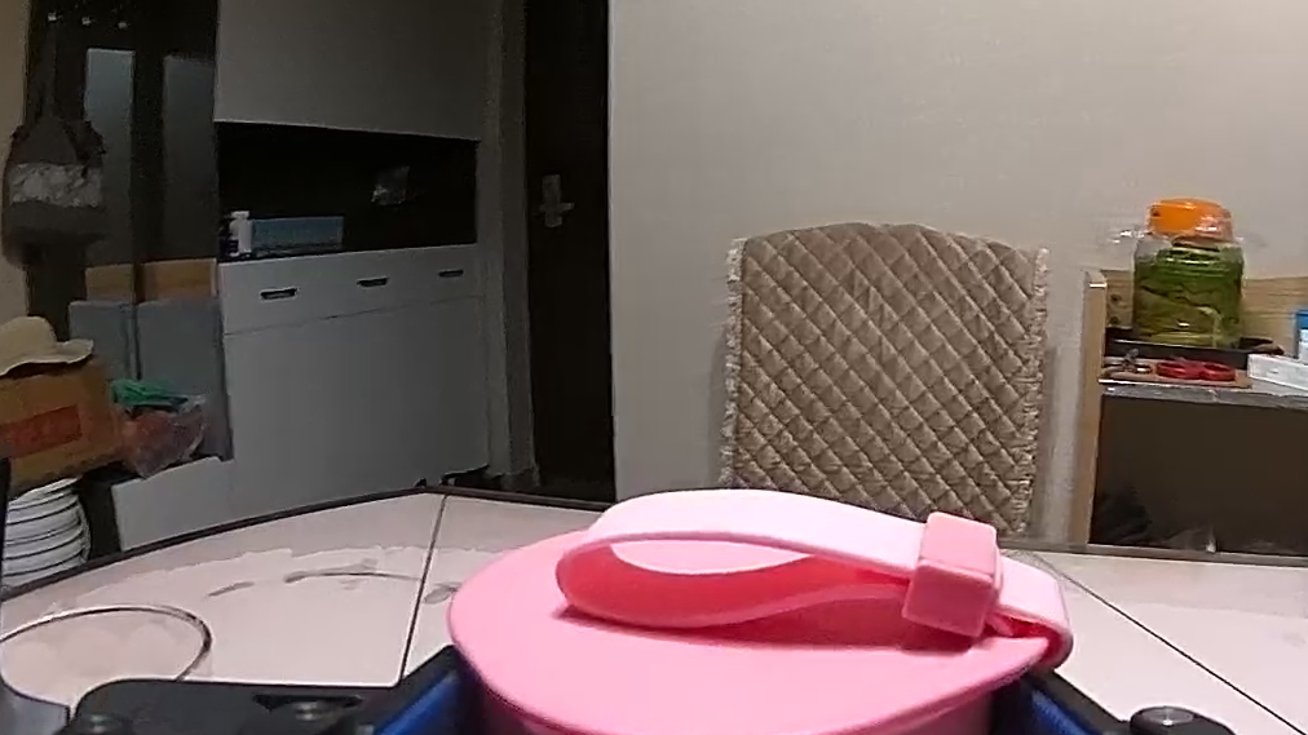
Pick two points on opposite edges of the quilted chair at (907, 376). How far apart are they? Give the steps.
Physical span ~ 41.5 cm
Endpoints: (725, 361), (1043, 388)
Apparent span = sqrt((1043 - 725)**2 + (388 - 361)**2) = 319 px
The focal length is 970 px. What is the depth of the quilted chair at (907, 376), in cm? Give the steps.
Distance = focal length * physical span / apparent span = 970 * 41.5 / 319 = 126.2 cm
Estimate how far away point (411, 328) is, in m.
2.79
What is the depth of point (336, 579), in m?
0.54
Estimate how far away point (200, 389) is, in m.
2.13
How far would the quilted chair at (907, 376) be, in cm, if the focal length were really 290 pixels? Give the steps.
Distance = focal length * physical span / apparent span = 290 * 41.5 / 319 = 37.7 cm
